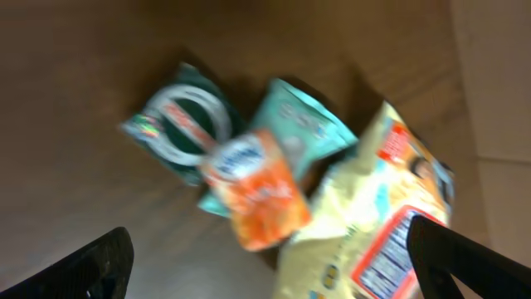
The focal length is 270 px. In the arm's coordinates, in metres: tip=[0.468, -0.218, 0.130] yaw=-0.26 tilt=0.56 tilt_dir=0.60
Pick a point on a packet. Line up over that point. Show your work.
Packet: pixel (310, 132)
Spot straight below the gripper: (201, 189)
Offset right in the picture: about 0.082 m
Offset up in the picture: about 0.047 m
Picture right, in the arm's axes = (cos(yaw), sin(yaw)) = (cos(-0.26), sin(-0.26)) = (0.966, -0.257)
Picture up, in the arm's axes = (-sin(yaw), cos(yaw)) = (0.257, 0.966)
Move = offset right * picture right + offset up * picture up = 0.082 * (0.966, -0.257) + 0.047 * (0.257, 0.966) = (0.091, 0.024) m
New position = tip + move = (0.468, -0.218) + (0.091, 0.024) = (0.559, -0.194) m
Length of the move = sqrt(0.091^2 + 0.024^2) = 0.094 m
Lined up before moving (within 0.02 m)? 0.094 >= 0.02, so no
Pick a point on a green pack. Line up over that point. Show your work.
Green pack: pixel (188, 120)
Spot straight below the gripper: (201, 189)
Offset right in the picture: about -0.013 m
Offset up in the picture: about 0.052 m
Picture right, in the arm's axes = (cos(yaw), sin(yaw)) = (cos(-0.26), sin(-0.26)) = (0.966, -0.257)
Picture up, in the arm's axes = (-sin(yaw), cos(yaw)) = (0.257, 0.966)
Move = offset right * picture right + offset up * picture up = -0.013 * (0.966, -0.257) + 0.052 * (0.257, 0.966) = (0.001, 0.054) m
New position = tip + move = (0.468, -0.218) + (0.001, 0.054) = (0.469, -0.164) m
Length of the move = sqrt(0.001^2 + 0.054^2) = 0.054 m
Lined up before moving (within 0.02 m)? 0.054 >= 0.02, so no
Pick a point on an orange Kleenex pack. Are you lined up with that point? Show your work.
Orange Kleenex pack: pixel (246, 167)
Spot straight below the gripper: (201, 189)
Offset right in the picture: about 0.020 m
Offset up in the picture: about 0.022 m
Picture right, in the arm's axes = (cos(yaw), sin(yaw)) = (cos(-0.26), sin(-0.26)) = (0.966, -0.257)
Picture up, in the arm's axes = (-sin(yaw), cos(yaw)) = (0.257, 0.966)
Move = offset right * picture right + offset up * picture up = 0.020 * (0.966, -0.257) + 0.022 * (0.257, 0.966) = (0.025, 0.016) m
New position = tip + move = (0.468, -0.218) + (0.025, 0.016) = (0.493, -0.202) m
Length of the move = sqrt(0.025^2 + 0.016^2) = 0.030 m
Lined up (within 0.02 m)? 0.030 >= 0.02, so no
